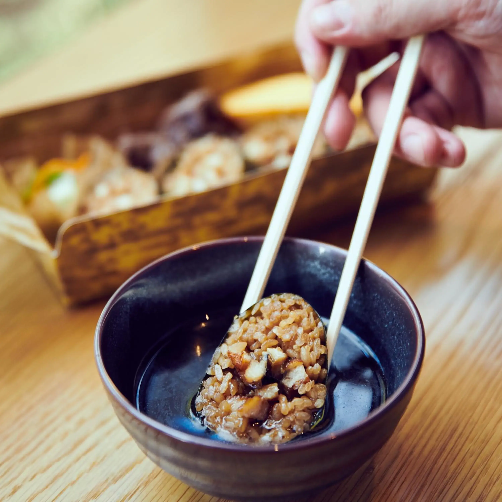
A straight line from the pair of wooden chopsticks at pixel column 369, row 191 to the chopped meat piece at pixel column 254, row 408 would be 88 mm long.
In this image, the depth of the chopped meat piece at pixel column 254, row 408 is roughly 275 mm.
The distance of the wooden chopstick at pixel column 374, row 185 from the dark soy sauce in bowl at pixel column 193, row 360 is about 92 mm.
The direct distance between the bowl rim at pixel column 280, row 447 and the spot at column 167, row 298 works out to 98 mm.
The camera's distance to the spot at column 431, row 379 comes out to 331 mm.
